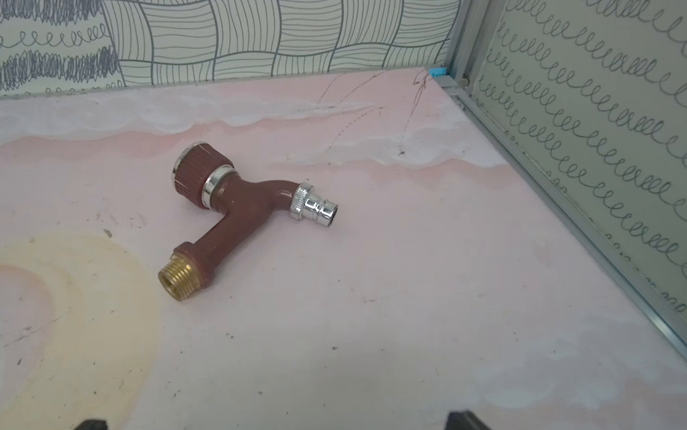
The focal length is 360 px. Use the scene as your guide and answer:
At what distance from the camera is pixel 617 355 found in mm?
221

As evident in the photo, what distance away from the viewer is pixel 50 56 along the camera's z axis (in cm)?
33.1

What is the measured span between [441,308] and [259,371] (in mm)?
109

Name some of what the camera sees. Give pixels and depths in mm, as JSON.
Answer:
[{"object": "brown tap", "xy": [236, 213], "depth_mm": 218}]

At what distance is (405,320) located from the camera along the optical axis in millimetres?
213

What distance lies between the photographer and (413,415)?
179mm

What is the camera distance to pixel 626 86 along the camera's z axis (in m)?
0.329

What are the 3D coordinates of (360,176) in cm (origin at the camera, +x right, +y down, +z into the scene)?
(1.1, -2.8, 29.4)

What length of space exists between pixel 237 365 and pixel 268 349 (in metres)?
0.018

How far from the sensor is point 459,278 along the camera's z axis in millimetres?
239

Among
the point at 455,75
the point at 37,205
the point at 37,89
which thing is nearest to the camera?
the point at 37,205

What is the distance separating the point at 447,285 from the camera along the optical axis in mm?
234

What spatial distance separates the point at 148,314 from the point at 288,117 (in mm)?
213

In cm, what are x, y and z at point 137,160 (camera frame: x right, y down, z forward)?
(-16.8, -4.1, 27.3)

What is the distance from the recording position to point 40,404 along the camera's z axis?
147 mm

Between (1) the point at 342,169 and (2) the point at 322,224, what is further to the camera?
(1) the point at 342,169

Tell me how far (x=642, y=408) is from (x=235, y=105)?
339 mm
